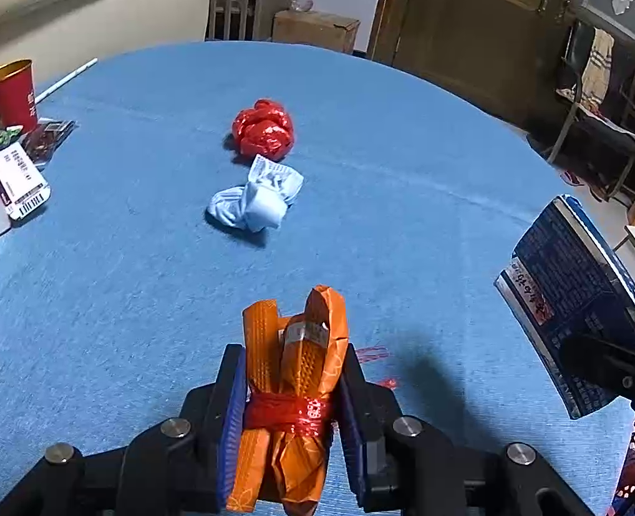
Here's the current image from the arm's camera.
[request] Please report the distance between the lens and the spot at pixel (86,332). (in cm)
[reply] 20.5 centimeters.
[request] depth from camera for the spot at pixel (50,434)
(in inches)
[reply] 6.1 inches.
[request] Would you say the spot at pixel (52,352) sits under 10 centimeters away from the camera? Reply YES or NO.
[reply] NO.
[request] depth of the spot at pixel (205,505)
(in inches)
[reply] 2.4 inches.
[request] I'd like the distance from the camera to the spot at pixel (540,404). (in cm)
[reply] 22.7 centimeters.
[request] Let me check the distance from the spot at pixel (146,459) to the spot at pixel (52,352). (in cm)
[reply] 18.1 centimeters.
